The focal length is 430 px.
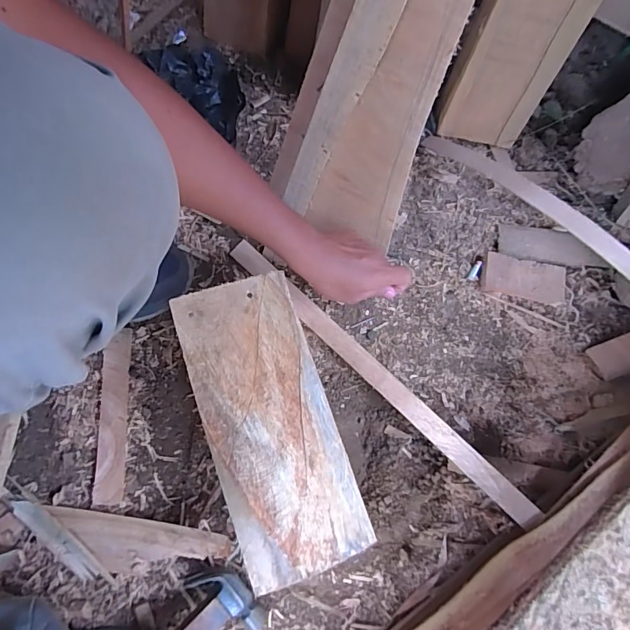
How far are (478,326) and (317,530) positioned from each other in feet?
1.126

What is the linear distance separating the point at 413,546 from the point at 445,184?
486mm

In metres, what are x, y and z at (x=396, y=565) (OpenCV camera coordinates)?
(0.093, 0.286, 0.486)

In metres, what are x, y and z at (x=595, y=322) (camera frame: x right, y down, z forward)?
(0.380, 0.010, 0.578)

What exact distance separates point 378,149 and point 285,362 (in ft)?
0.832

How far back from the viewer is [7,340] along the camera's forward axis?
0.477 ft

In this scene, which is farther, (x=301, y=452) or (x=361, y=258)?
(x=361, y=258)

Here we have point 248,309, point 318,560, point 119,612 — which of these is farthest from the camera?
point 119,612

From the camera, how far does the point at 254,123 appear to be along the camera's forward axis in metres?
0.639

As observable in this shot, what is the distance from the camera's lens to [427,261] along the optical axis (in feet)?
1.951

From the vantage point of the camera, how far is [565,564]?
1.197ft

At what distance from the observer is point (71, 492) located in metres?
0.499

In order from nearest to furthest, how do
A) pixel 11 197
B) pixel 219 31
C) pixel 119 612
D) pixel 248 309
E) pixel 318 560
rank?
pixel 11 197
pixel 318 560
pixel 248 309
pixel 119 612
pixel 219 31

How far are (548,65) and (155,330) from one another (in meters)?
0.606

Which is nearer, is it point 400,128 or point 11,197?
point 11,197

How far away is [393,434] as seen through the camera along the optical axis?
52.7 cm

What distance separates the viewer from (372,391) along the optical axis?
1.764ft

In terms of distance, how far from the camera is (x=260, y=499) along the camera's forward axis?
379 millimetres

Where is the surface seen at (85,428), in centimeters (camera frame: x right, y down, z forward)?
(-27.8, 13.7, 51.5)

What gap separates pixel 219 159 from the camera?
37.2 cm

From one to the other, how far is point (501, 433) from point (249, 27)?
2.219ft

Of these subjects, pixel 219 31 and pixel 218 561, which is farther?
pixel 219 31

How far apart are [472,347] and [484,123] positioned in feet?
1.050
